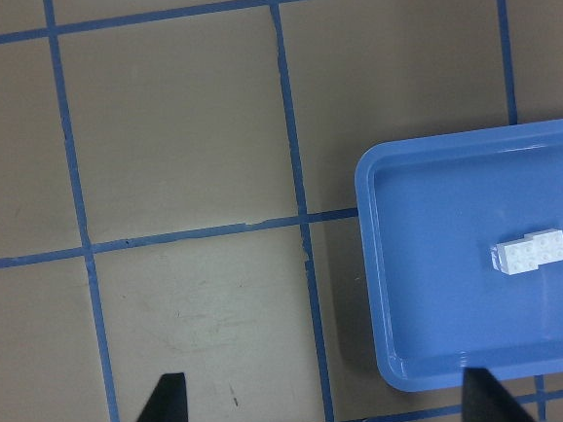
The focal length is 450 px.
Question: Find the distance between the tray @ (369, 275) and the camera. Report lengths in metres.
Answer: ~0.468 metres.

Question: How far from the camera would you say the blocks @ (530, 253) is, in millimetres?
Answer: ~473 millimetres.

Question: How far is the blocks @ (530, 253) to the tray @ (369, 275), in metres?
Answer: ~0.172 metres.

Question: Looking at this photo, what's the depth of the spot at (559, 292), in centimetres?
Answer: ~49.5 centimetres.

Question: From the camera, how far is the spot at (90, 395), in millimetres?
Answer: ~507 millimetres.

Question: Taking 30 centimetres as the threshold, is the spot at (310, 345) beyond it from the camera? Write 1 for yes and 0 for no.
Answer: 1

